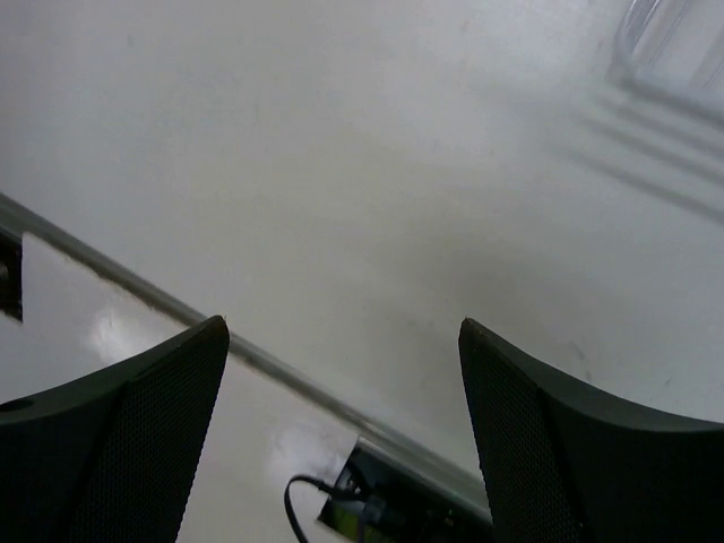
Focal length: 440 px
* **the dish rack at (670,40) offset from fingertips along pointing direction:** 16.9 centimeters.
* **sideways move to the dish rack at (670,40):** Right: 17.1 centimeters.
